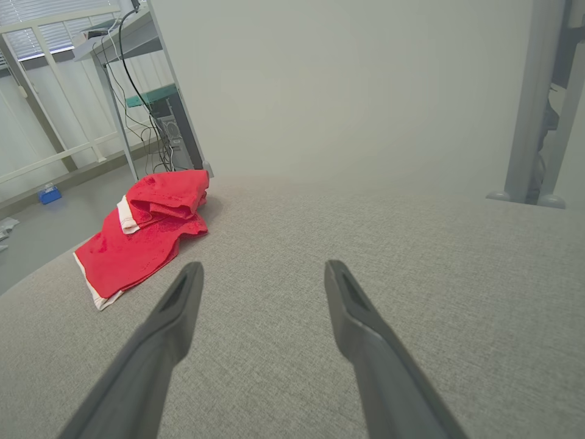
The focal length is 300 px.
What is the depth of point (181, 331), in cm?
8.0
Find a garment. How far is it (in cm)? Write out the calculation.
Pixel: (142, 238)
Opposite edges: (84, 275), (209, 179)
Apparent size = sqrt((209 - 84)**2 + (275 - 179)**2) = 158 px
True size ~ 19.0 cm
Depth = focal length * true size / apparent size = 300 * 19.0 / 158 = 36.1 cm
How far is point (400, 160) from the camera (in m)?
0.648
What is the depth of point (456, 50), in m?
0.483
